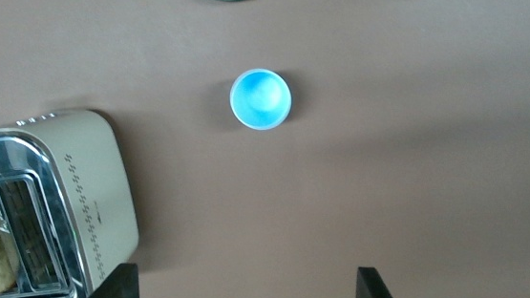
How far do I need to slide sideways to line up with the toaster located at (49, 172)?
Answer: left 23.7 centimetres
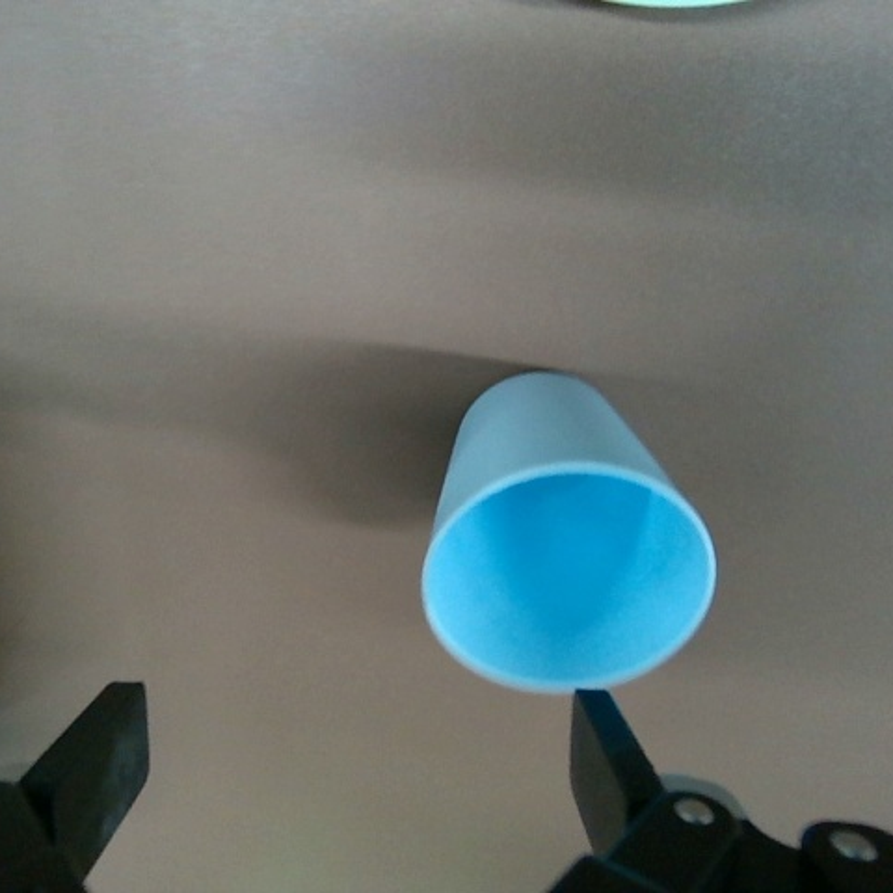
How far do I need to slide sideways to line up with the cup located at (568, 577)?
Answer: right 6.4 centimetres
